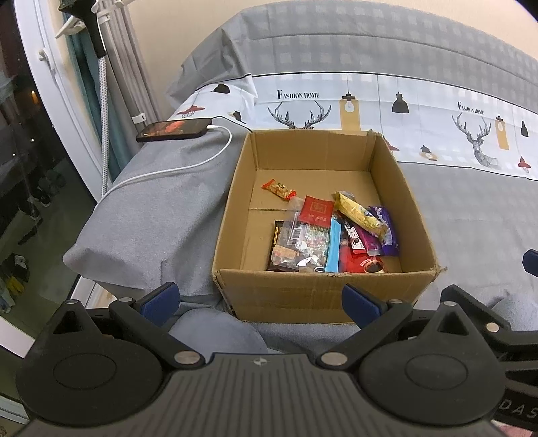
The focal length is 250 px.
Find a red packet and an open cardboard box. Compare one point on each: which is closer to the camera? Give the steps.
Red packet: pixel (316, 210), depth ≈ 42.9 cm
Open cardboard box: pixel (303, 296), depth ≈ 28.9 cm
Compare the depths: 28.9 < 42.9
Closer: open cardboard box
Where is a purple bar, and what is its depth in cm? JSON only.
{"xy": [391, 243], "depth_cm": 36.9}
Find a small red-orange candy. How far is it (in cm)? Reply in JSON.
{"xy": [278, 189], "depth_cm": 49.2}
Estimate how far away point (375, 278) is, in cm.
25.7
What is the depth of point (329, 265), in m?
0.361
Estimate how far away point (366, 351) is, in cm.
6.1
